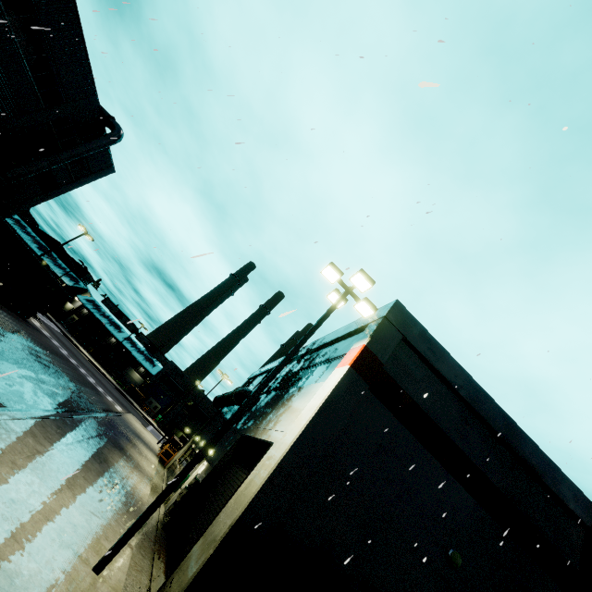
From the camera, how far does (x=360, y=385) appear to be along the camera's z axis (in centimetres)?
950

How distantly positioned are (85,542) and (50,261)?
71253 millimetres

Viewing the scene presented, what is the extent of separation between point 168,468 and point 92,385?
40.1ft

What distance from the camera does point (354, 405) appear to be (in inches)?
362

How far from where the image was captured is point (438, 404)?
34.8 feet

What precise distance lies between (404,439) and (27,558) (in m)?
9.30

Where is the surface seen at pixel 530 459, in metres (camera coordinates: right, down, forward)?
(8.68, 6.04, 10.95)

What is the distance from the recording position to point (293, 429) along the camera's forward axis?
8.78 meters

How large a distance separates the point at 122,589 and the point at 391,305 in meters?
10.8

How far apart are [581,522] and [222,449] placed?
14.8m

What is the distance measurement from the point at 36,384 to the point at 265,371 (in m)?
14.5

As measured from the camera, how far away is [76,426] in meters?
12.9

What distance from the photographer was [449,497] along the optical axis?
9.51m

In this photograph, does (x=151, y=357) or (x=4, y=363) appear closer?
(x=4, y=363)

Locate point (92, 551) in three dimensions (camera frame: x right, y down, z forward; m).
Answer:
(-4.52, 5.69, 6.59)

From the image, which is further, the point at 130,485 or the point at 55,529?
the point at 130,485

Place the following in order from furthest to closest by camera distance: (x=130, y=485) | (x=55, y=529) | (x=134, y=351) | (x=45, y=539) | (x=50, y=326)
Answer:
(x=134, y=351), (x=50, y=326), (x=130, y=485), (x=55, y=529), (x=45, y=539)

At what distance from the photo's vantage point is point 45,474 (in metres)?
7.55

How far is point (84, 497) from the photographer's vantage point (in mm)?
8328

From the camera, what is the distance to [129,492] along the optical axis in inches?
463

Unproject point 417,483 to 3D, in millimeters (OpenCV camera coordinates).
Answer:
(3814, 5873, 9281)

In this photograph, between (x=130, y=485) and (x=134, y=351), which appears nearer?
(x=130, y=485)

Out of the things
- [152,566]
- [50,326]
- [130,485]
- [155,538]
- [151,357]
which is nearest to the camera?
[152,566]
